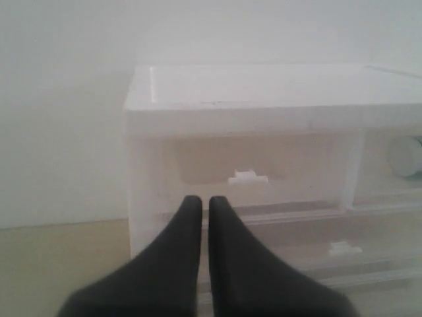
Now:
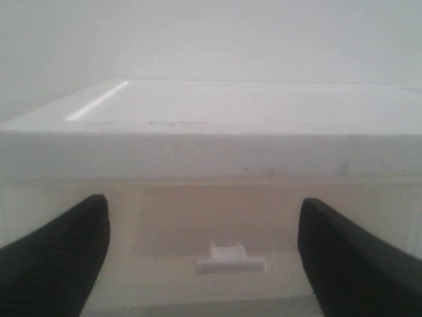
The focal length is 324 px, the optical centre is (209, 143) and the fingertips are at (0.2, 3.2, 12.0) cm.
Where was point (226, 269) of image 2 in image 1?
[245, 184]
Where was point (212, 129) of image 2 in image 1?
[238, 105]
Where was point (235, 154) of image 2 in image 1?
[251, 118]
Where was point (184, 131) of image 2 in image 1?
[224, 106]
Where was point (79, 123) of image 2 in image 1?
[162, 102]
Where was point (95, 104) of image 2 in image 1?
[153, 88]
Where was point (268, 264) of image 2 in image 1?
[268, 180]
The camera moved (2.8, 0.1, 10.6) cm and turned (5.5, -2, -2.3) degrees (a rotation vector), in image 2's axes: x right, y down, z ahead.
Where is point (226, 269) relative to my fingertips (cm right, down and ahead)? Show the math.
In image 1: (245, 184)
Lens distortion: small
With the camera's turn undone = (245, 184) rotated by (-5.5, 2, 2.3) degrees = (255, 218)
Disparity in y = 218 - 269 = -51 px
Pixels from centre = 218 - 143 = 75 px
Depth = (focal length × move down - pixels from centre × move ahead) / disparity = (324 × 0.1 - 75 × 10.6) / (-51) = (32.4 - 795) / (-51) = -762.6 / (-51) = 15.0 cm
Right of the camera = (x - centre x) × depth / focal length = (226 - 209) × 15.0 / 324 = 0.8 cm
Down from the camera = (y - centre y) × depth / focal length = (269 - 143) × 15.0 / 324 = 5.8 cm
From the fingertips = (right, down, depth) - fingertips = (0.8, 5.8, 15.0) - (0.2, 3.2, 12.0) = (0.6, 2.6, 3.0) cm
Between the fingers? no
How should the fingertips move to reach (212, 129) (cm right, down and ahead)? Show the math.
In image 1: (238, 105)
Lens distortion: small
With the camera's turn undone = (238, 105) rotated by (-5.5, 2, 2.3) degrees = (250, 138)
Disparity in x = 250 - 212 = 38 px
Pixels from centre = 250 - 209 = 41 px
Depth = (focal length × move right - pixels from centre × move ahead) / disparity = (324 × 2.8 - 41 × 10.6) / 38 = (907.2 - 434.6) / 38 = 472.6 / 38 = 12.4 cm
Right of the camera = (x - centre x) × depth / focal length = (212 - 209) × 12.4 / 324 = 0.1 cm
Down from the camera = (y - centre y) × depth / focal length = (129 - 143) × 12.4 / 324 = -0.5 cm
From the fingertips = (right, down, depth) - fingertips = (0.1, -0.5, 12.4) - (0.2, 3.2, 12.0) = (-0.1, -3.7, 0.4) cm
Between the fingers? no
